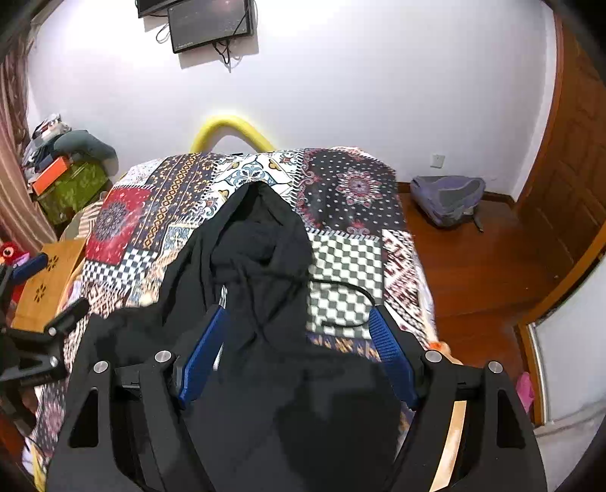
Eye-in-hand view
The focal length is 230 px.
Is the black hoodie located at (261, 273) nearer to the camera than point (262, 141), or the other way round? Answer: black hoodie located at (261, 273)
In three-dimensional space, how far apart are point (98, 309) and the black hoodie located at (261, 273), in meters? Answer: 0.375
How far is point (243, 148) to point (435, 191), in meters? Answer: 1.074
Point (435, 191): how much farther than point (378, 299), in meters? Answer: 0.681
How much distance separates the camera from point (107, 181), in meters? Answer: 1.269
